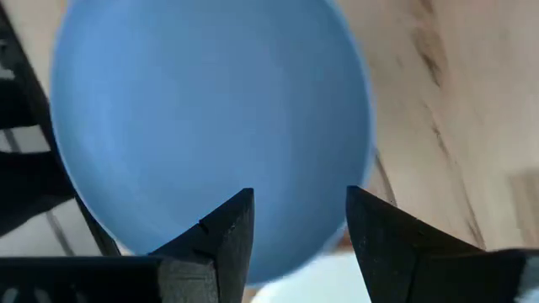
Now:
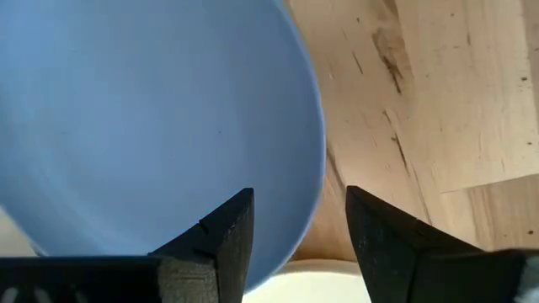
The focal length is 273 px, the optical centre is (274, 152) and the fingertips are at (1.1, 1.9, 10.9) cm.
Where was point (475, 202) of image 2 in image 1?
[517, 193]
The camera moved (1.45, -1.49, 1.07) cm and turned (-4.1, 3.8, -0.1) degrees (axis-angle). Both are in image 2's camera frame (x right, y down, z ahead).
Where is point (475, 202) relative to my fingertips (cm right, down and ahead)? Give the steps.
In image 1: (517, 193)
Lens distortion: small
Without the rotation = (517, 193) rotated by (4.1, -3.8, 0.1) degrees = (485, 172)
Shift in y = 172 - 202 = -30 px
Pixels from centre = 172 - 152 = 20 px
Depth = (focal length * move down - pixels from centre * move ahead) / shift = (273 * (-1.49) - 20 * 1.07) / (-30) = (-406.77 - 21.4) / (-30) = -428.17 / (-30) = 14.3 cm
Right of the camera = (x - centre x) * depth / focal length = (475 - 274) * 14.3 / 273 = 10.5 cm
Down from the camera = (y - centre y) * depth / focal length = (202 - 152) * 14.3 / 273 = 2.6 cm
Offset = (right, down, depth) - fingertips = (10.5, 2.6, 14.3) - (1.1, 1.9, 10.9) = (9.4, 0.7, 3.4) cm
Would the fingertips close on that exact spot? no
